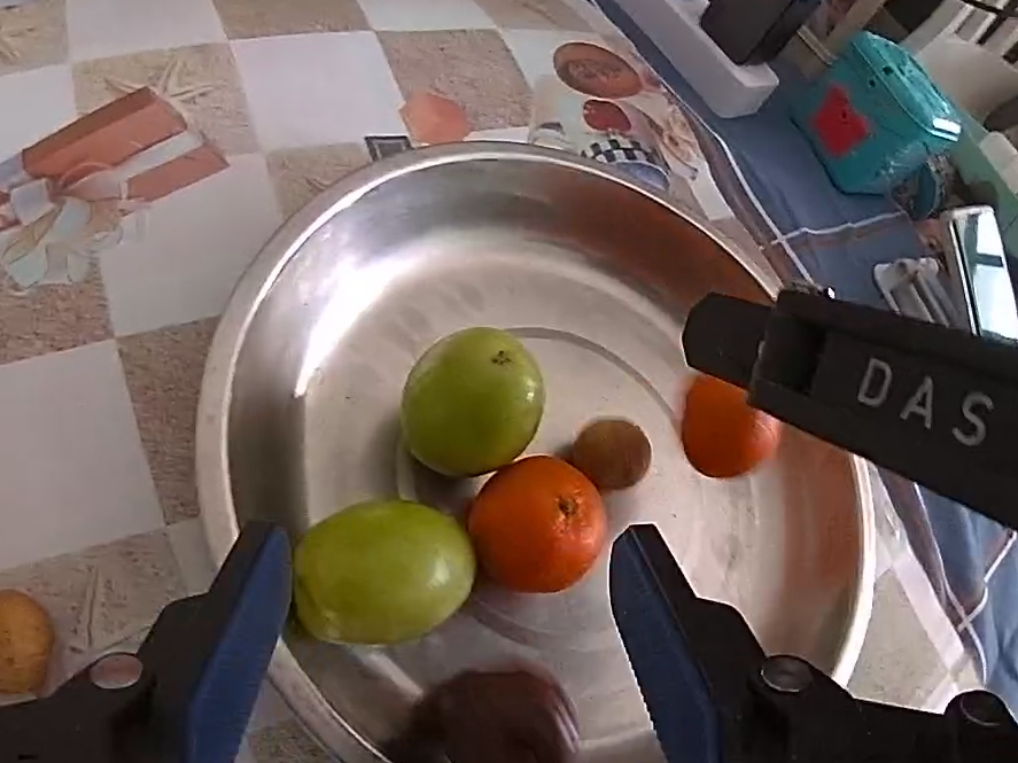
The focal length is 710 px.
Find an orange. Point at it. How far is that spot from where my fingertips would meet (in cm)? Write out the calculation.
Where the fingertips would meet: at (441, 532), depth ≈ 13.1 cm
Orange: at (536, 516), depth ≈ 17.8 cm
Ahead = object depth - fingertip depth = 17.8 - 13.1 = 4.7 cm
Right of the fingertips ≈ 2.4 cm
Down from the fingertips ≈ 0.9 cm
Distance = √(ahead² + right² + down²) = √(4.7² + 2.4² + 0.9²) = 5.4 cm
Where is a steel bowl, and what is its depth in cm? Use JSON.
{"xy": [518, 238], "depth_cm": 25.3}
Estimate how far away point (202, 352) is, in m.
0.202
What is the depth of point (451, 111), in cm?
27.9
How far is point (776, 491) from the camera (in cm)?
24.1
